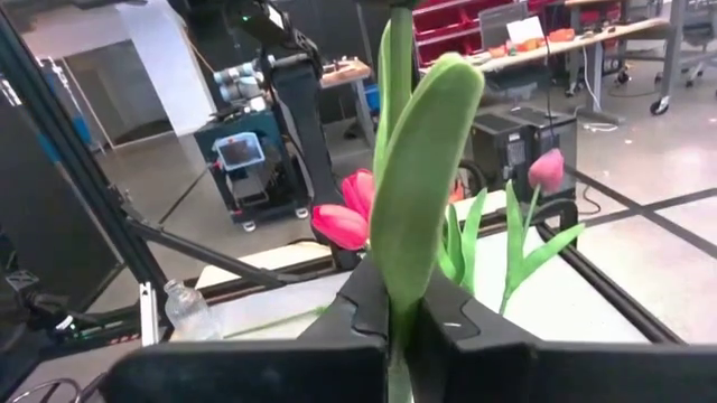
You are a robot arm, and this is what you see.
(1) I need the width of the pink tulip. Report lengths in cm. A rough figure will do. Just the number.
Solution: 3
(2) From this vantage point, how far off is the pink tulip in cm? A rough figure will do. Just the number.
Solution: 36
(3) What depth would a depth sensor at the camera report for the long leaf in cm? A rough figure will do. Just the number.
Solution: 8
